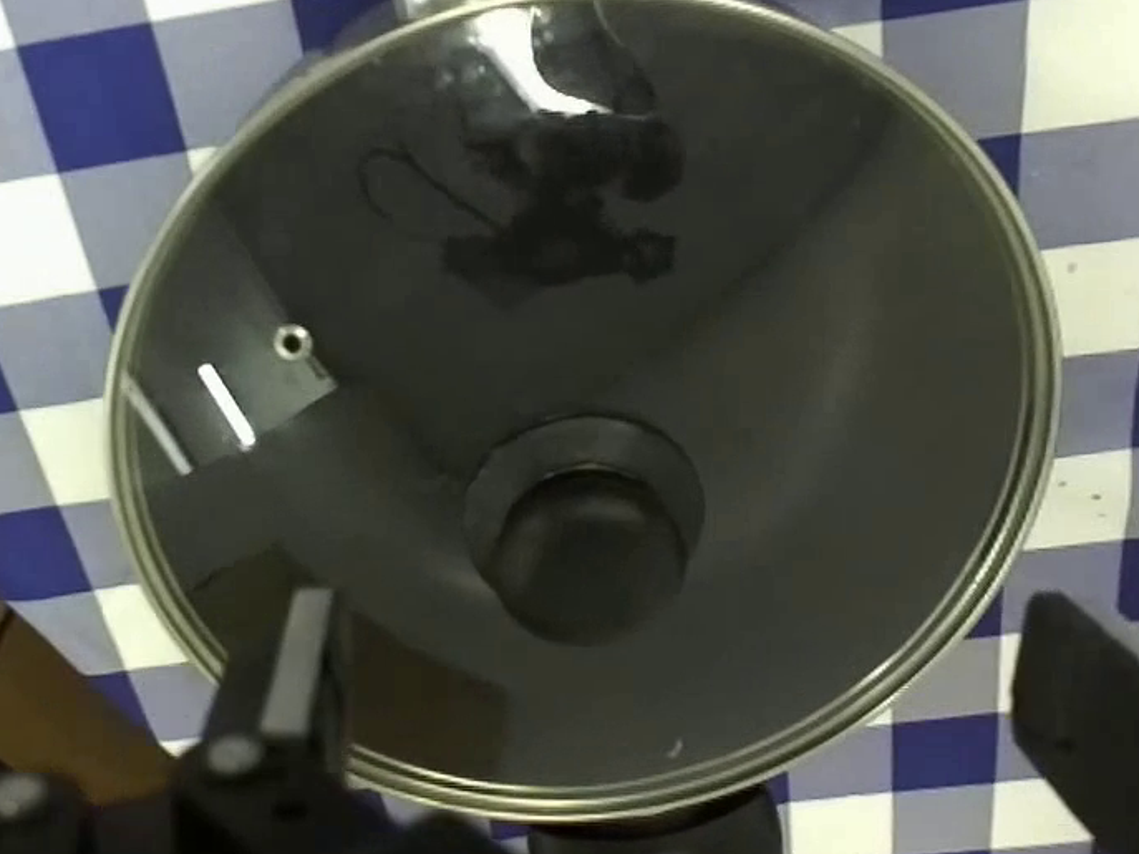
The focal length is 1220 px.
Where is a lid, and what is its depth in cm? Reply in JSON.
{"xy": [635, 471], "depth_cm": 28.4}
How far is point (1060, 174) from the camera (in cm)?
38.9
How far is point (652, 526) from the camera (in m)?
0.278
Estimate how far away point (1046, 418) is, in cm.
31.1
